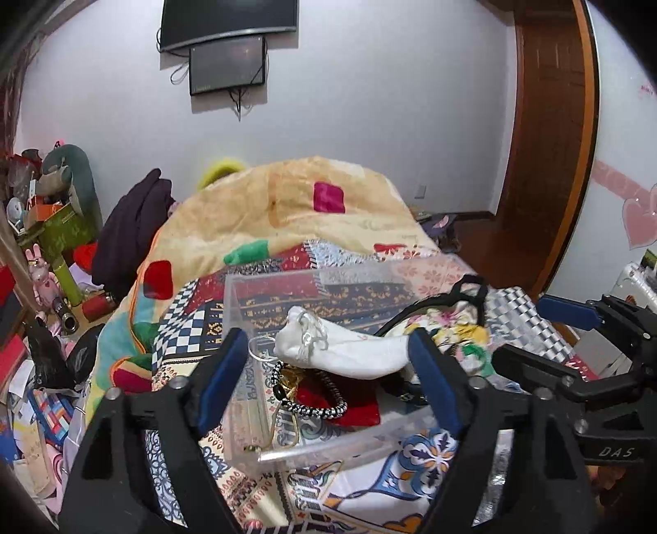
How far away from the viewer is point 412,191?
1678mm

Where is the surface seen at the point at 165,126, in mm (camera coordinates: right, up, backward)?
(-901, 762, -1014)

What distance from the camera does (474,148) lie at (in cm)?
158.1

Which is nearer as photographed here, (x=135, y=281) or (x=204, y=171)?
(x=135, y=281)

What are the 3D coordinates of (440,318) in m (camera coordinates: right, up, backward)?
(0.101, -0.048, -0.209)

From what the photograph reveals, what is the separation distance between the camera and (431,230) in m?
1.342

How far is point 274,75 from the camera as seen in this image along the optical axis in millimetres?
1040

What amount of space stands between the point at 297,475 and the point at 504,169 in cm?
239.4

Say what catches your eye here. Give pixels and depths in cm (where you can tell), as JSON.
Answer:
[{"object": "black-and-white cord bracelet", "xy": [311, 411]}, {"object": "dark garment", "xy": [132, 230], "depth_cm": 53.6}, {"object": "yellow floral scrunchie", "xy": [456, 325]}, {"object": "white drawstring pouch", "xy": [349, 353], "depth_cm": 15.5}, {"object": "beige blanket", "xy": [288, 214], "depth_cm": 60.4}, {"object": "brown door", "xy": [546, 144]}]

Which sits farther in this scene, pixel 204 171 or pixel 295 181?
pixel 204 171

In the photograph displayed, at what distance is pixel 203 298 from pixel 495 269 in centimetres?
167.7

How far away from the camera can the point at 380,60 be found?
1.100m

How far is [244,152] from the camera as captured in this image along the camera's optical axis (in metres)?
1.253

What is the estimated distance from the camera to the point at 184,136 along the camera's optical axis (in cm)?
108.9

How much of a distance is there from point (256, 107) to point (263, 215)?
927mm

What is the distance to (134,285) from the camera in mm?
479

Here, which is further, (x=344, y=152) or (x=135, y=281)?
(x=344, y=152)

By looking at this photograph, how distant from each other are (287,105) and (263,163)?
36.0 centimetres
